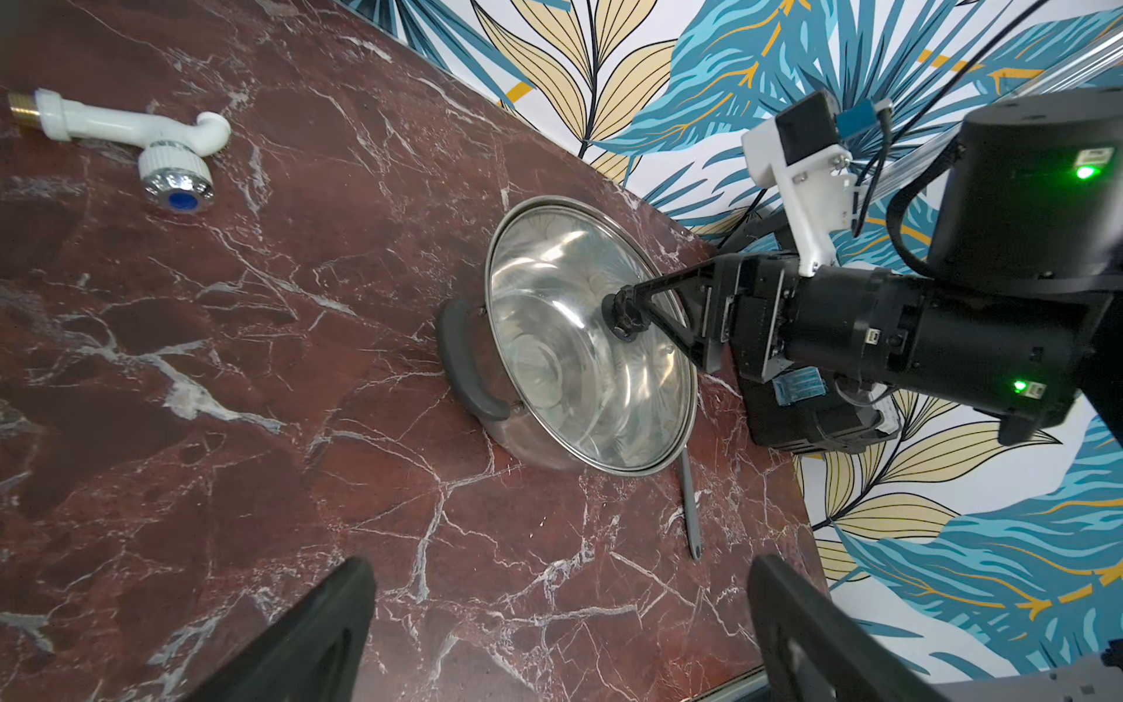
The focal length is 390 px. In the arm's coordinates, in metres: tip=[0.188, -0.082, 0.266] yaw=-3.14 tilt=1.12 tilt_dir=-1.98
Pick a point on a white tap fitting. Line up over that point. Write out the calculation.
White tap fitting: pixel (177, 144)
Spot straight below the gripper: (324, 575)
Error right in the picture: about -0.163 m
Error up in the picture: about 0.250 m
Picture right, in the arm's axes = (cos(yaw), sin(yaw)) = (cos(-3.14), sin(-3.14)) = (-1.000, -0.002)
Picture up, in the arm's axes = (-sin(yaw), cos(yaw)) = (0.002, -1.000)
Move = error right * picture right + error up * picture up = -0.163 * (-1.000, -0.002) + 0.250 * (0.002, -1.000) = (0.164, -0.250) m
Goal = tip + move = (0.188, -0.082) + (0.164, -0.250) = (0.352, -0.332) m
Distance to move = sqrt(0.164^2 + (-0.250)^2) = 0.299 m
Lined up before moving (within 0.02 m)? 0.299 >= 0.02, so no
